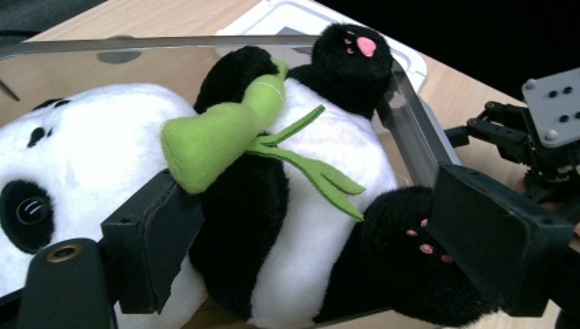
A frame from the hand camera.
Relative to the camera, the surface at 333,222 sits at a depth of 12.2 cm.
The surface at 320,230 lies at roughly 12.1 cm from the camera.
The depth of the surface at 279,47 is 19.3 cm.
